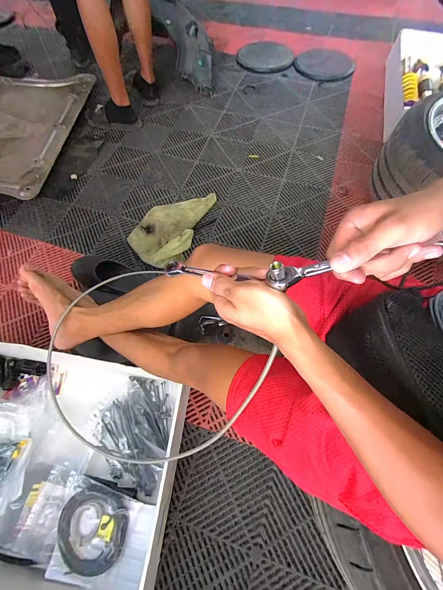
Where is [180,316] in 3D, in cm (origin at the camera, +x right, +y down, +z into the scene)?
(-9.2, 4.9, 56.6)

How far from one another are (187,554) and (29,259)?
102.8 centimetres

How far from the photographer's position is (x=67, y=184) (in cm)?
108.1

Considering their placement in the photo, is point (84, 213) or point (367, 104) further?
point (367, 104)

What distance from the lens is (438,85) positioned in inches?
52.00

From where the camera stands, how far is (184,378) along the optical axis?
0.523 metres

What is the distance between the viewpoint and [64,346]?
63.4cm

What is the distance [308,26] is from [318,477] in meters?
2.651

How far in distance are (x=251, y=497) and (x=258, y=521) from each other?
4.9cm

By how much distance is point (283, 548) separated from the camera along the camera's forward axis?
1.889 ft

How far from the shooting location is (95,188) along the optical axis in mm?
1092

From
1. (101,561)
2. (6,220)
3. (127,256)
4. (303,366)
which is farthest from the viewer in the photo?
(6,220)

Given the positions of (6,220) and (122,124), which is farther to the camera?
(122,124)

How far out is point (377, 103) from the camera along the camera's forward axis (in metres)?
1.318

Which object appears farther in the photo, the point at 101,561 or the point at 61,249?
the point at 61,249

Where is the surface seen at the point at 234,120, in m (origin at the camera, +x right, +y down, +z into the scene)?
(0.068, -0.886, 1.287)

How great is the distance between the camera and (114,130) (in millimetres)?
1247

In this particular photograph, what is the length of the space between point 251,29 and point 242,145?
110.4 cm

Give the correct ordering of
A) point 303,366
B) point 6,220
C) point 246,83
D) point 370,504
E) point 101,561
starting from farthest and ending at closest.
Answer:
1. point 246,83
2. point 6,220
3. point 101,561
4. point 370,504
5. point 303,366

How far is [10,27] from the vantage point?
5.374ft

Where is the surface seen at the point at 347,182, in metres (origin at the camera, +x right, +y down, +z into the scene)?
(0.542, -0.484, 1.092)

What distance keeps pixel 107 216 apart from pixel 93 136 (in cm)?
49.6

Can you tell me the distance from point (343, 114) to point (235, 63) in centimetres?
73.0
